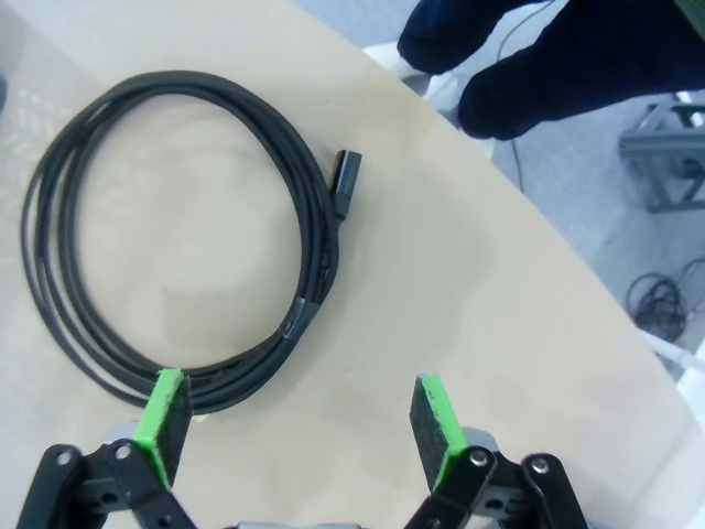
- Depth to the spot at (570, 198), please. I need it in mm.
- approx. 1095 millimeters
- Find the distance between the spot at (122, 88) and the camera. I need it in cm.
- approx. 15.3 centimeters
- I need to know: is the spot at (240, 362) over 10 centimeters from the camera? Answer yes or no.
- yes
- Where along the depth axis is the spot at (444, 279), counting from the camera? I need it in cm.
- approx. 20.6 centimeters
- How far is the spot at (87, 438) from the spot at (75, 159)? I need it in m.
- approx. 0.169 meters
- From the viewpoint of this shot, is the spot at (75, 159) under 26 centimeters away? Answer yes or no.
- yes
